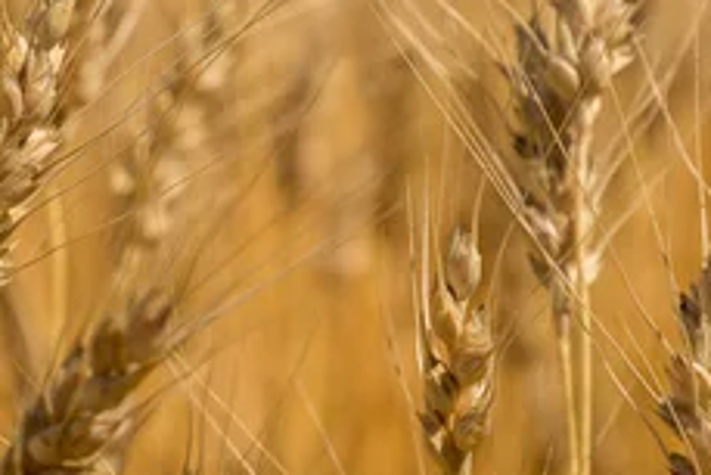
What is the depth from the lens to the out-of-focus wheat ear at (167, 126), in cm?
119.2
